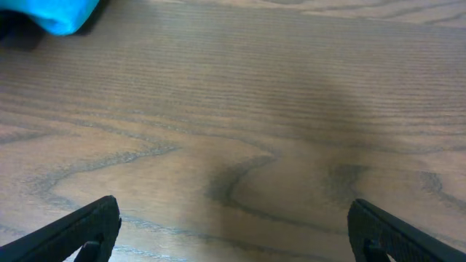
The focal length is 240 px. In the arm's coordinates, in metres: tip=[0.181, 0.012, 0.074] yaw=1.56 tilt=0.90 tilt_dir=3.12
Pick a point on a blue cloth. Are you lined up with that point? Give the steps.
Blue cloth: at (60, 15)
Going straight down, the gripper lands at: (229, 232)
Offset right in the picture ≈ -0.163 m
Offset up in the picture ≈ 0.184 m
Picture right, in the arm's axes = (cos(yaw), sin(yaw)) = (cos(1.56), sin(1.56)) = (0.011, 1.000)
Picture up, in the arm's axes = (-sin(yaw), cos(yaw)) = (-1.000, 0.011)
Move = offset right · picture right + offset up · picture up = -0.163 · (0.011, 1.000) + 0.184 · (-1.000, 0.011) = (-0.186, -0.161) m
Target = tip + move = (0.181, 0.012) + (-0.186, -0.161) = (-0.005, -0.149) m
Length of the move = √((-0.186)² + (-0.161)²) = 0.246 m
Lined up (within 0.02 m)? 0.246 ≥ 0.02, so no
